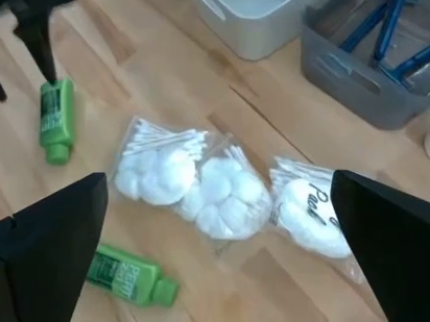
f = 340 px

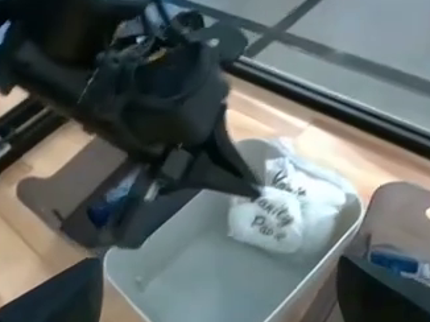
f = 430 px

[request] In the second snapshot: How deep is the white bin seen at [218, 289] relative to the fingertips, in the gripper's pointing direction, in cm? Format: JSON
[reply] {"value_cm": 26.5}
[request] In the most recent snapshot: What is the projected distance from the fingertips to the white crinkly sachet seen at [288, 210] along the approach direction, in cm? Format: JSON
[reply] {"value_cm": 26.1}
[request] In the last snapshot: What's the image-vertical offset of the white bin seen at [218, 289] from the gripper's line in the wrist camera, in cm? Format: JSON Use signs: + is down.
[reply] {"down_cm": 16.3}
